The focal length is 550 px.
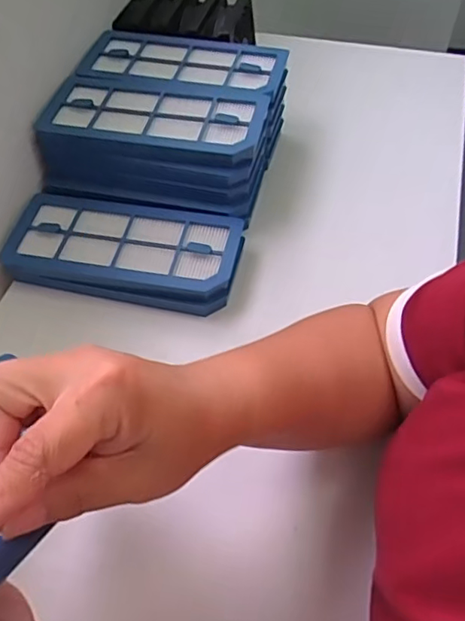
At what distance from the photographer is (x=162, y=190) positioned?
52.0cm

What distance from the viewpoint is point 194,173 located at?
493 mm

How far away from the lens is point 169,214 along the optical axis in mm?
510

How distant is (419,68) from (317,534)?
2.023 feet

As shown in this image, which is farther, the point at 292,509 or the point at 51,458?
the point at 292,509

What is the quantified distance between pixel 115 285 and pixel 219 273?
9.4 centimetres

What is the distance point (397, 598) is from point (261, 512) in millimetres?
132

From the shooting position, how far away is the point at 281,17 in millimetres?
708

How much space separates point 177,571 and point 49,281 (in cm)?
27.0

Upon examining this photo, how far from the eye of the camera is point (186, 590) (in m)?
0.362

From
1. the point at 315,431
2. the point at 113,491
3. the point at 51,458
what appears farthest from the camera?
the point at 315,431

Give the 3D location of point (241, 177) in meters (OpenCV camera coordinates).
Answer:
(0.009, -0.122, 0.495)

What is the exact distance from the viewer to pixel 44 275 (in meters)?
0.491

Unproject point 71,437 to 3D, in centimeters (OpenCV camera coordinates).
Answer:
(-5.7, 4.5, 19.6)

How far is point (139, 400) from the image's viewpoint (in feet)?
0.693

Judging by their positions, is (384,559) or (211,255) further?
(211,255)

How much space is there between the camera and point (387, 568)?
0.938 feet

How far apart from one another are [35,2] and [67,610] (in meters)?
0.793

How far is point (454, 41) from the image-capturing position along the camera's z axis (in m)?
1.598

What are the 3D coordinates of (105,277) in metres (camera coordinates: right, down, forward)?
(-0.112, -0.029, 0.481)

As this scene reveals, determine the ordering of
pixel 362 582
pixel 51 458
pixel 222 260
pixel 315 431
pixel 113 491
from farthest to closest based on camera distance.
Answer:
pixel 222 260 > pixel 362 582 > pixel 315 431 > pixel 113 491 > pixel 51 458

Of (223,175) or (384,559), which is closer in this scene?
(384,559)

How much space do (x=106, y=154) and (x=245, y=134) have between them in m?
0.131
